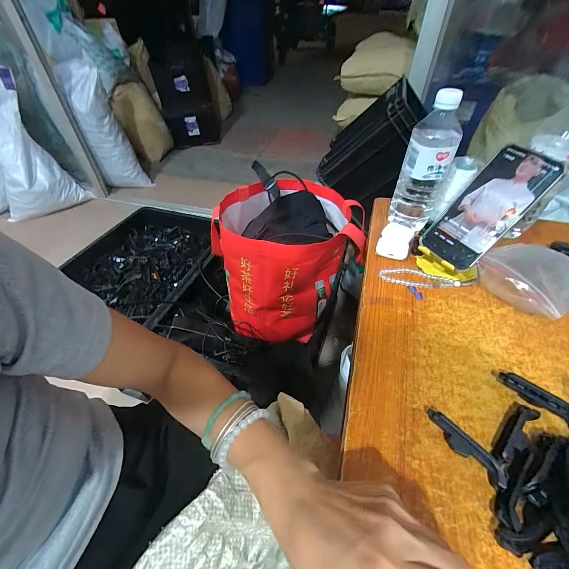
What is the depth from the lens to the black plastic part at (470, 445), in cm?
26.2
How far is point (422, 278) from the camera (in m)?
0.42
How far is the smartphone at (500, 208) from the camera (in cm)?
38.8
